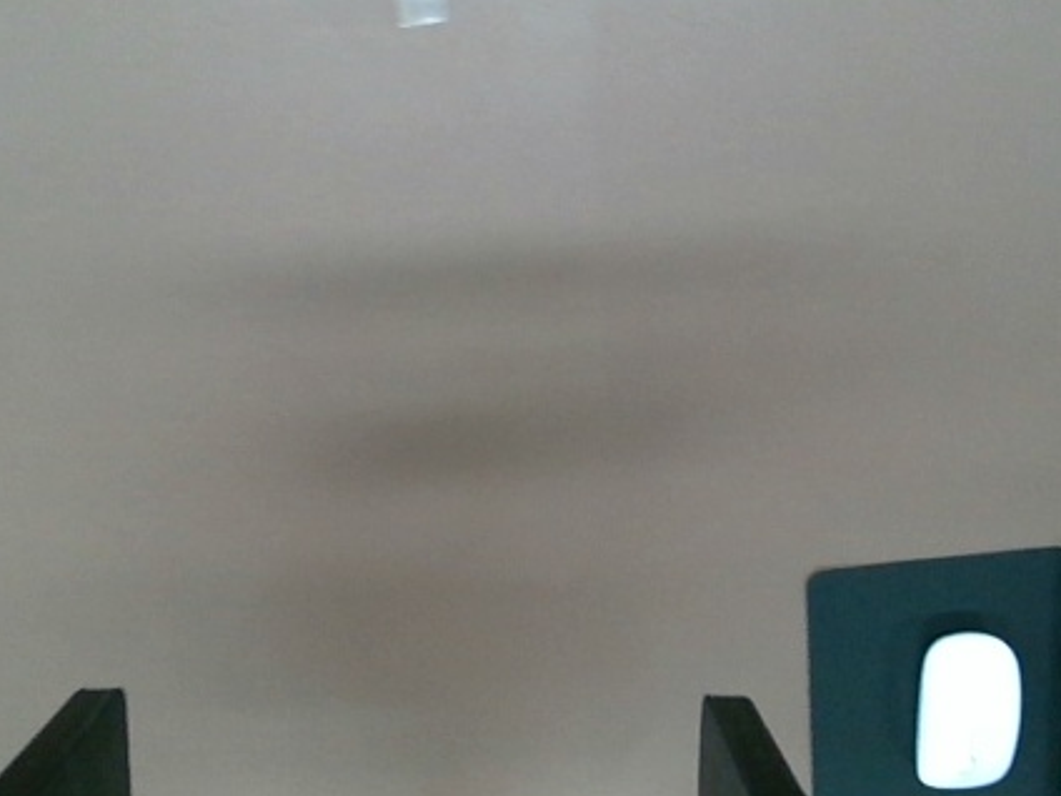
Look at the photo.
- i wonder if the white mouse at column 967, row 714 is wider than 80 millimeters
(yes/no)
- no
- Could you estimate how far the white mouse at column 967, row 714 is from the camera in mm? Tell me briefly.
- Estimated at 597 millimeters.
